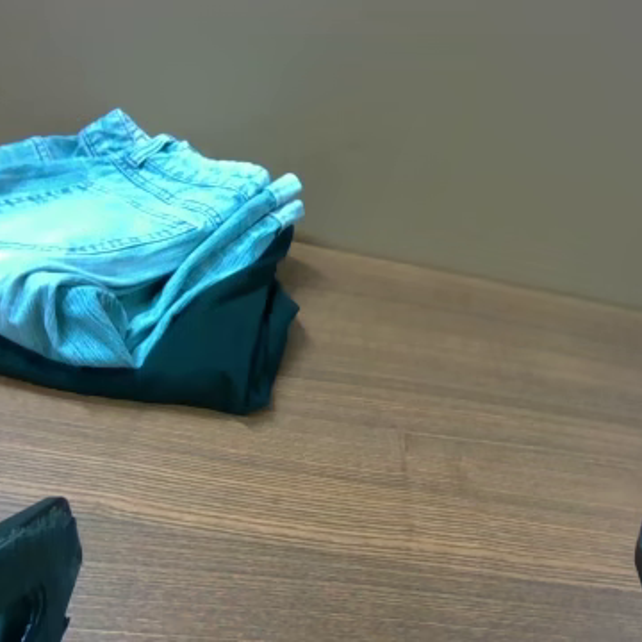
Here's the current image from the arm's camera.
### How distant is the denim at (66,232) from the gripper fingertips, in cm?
36.8

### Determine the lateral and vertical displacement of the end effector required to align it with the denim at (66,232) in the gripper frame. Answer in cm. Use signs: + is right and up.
(-20.1, -4.5)

